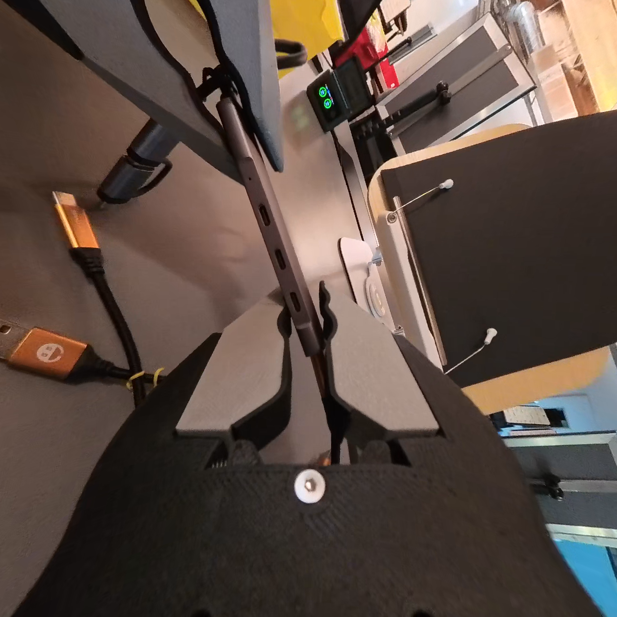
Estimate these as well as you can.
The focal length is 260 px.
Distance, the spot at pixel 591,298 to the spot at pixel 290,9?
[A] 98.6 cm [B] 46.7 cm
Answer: B
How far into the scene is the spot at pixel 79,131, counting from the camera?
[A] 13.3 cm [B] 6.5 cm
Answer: A
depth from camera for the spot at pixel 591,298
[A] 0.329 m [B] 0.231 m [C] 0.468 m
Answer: A
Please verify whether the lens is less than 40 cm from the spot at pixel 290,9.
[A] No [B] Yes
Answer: B
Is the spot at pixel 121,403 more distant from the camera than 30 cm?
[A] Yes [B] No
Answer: B
